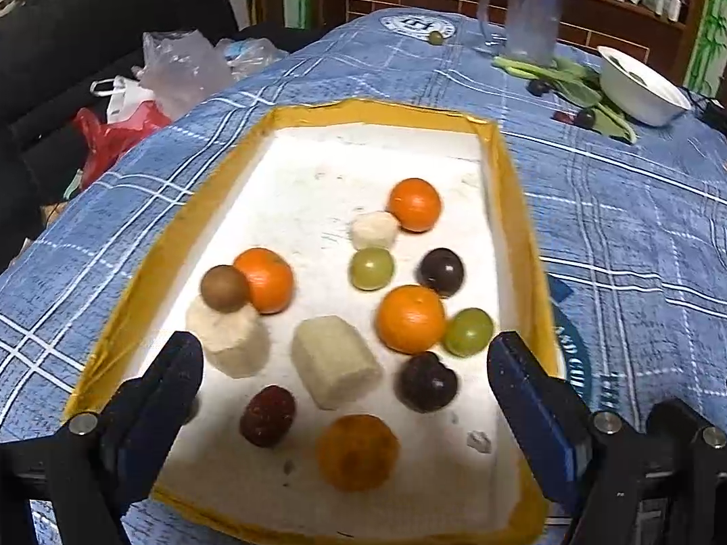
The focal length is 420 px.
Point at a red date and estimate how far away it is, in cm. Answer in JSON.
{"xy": [266, 414], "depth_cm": 16.1}
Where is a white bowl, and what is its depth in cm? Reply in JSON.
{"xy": [642, 91], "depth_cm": 38.6}
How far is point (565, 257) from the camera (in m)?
0.258
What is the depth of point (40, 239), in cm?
25.1
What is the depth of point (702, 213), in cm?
29.3
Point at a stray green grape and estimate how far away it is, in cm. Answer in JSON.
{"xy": [435, 38], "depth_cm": 58.3}
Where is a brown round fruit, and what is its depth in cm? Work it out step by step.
Pixel: (224, 287)
Opposite edges: (218, 265), (229, 313)
Size in the image = sqrt((229 - 218)**2 + (313 - 265)**2) = 49 px
Actual size ~ 2.2 cm
Distance = focal length * actual size / size in the image = 420 * 2.2 / 49 = 18.9 cm
